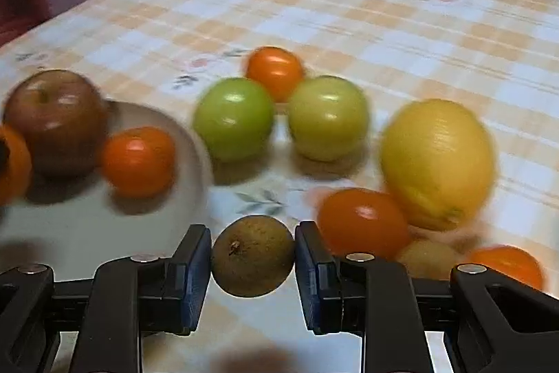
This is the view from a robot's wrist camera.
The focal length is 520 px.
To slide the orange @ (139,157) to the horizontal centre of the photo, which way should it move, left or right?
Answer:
Right.
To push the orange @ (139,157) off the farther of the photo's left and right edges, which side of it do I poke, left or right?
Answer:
Left.
